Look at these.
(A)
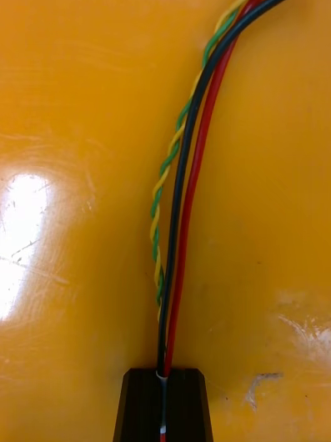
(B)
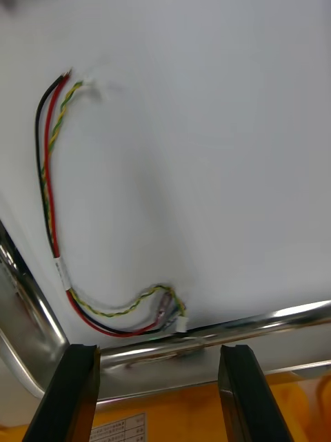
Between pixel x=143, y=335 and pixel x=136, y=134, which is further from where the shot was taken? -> Pixel x=143, y=335.
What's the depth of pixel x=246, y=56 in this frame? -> About 0.120 m.
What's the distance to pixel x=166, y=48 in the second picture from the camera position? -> About 0.121 m.
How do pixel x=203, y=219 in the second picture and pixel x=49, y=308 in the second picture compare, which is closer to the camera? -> Pixel x=203, y=219 in the second picture.
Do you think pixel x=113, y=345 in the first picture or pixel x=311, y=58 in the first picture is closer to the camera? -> Pixel x=311, y=58 in the first picture.
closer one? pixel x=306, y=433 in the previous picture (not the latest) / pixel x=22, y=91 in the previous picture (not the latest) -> Pixel x=22, y=91 in the previous picture (not the latest).
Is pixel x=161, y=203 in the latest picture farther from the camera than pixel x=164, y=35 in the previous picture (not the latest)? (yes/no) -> Yes.
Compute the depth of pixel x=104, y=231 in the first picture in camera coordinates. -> About 0.080 m.
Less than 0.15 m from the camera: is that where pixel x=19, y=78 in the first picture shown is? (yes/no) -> Yes.
